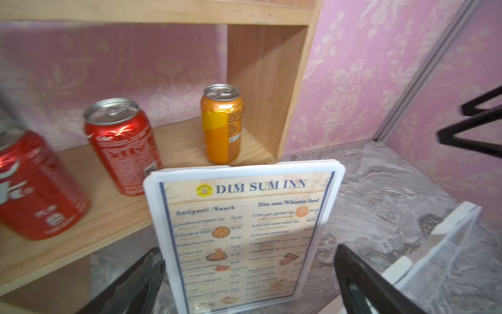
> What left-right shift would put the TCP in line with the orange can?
3.8 centimeters to the left or so.
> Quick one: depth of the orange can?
Depth: 25.1 centimeters.
